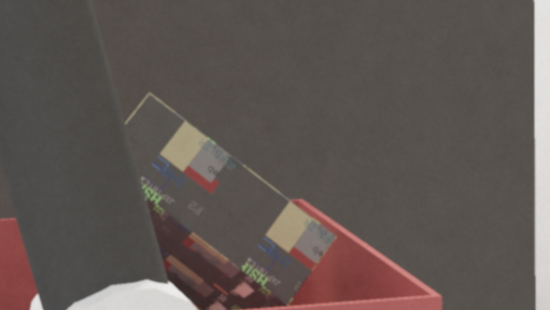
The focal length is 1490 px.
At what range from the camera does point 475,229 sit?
174.2cm

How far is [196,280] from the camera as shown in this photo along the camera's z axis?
113.2 cm

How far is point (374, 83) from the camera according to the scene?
1689 mm

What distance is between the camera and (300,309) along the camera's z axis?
37.64 inches

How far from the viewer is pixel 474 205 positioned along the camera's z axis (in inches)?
68.41

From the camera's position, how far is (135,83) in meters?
1.623

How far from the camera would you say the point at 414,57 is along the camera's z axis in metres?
1.697

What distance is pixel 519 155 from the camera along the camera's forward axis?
1743 millimetres

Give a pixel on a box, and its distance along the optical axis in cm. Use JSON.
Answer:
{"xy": [220, 219], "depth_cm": 104.3}
